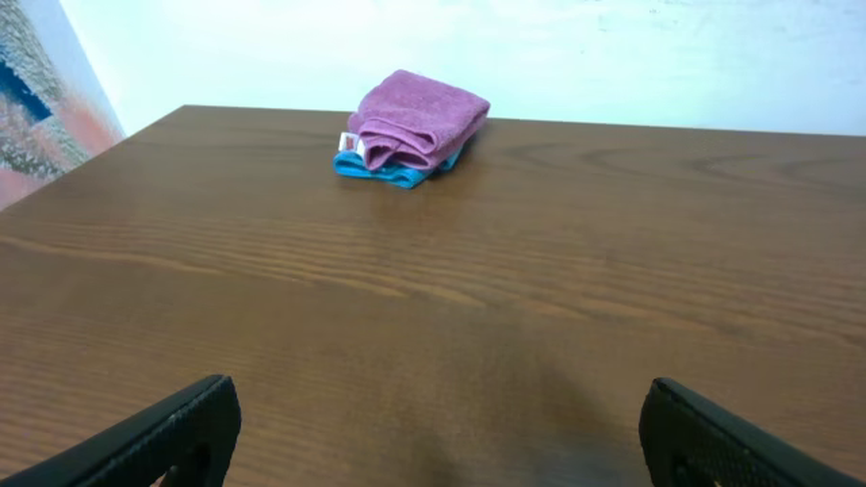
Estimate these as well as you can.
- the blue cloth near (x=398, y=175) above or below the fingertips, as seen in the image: Above
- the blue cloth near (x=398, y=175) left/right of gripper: Left
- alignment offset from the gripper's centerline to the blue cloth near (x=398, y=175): Left by 4.0 centimeters; down by 6.6 centimeters
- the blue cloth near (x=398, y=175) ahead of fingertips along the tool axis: 37.6 centimeters
